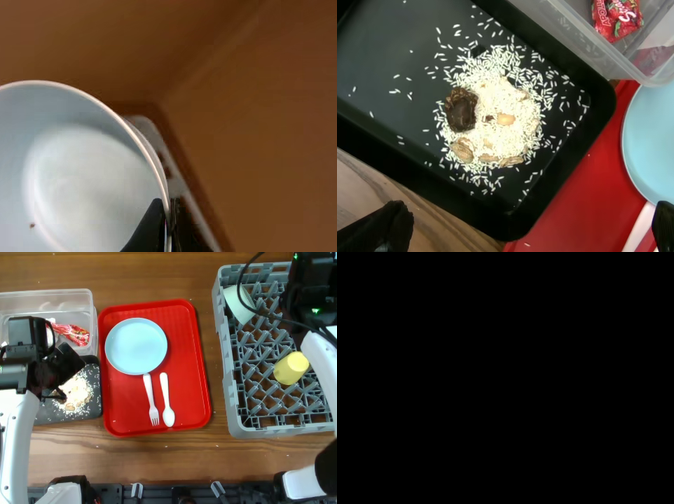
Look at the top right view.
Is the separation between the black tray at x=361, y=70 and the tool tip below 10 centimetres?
No
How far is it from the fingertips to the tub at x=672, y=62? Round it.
About 16 centimetres
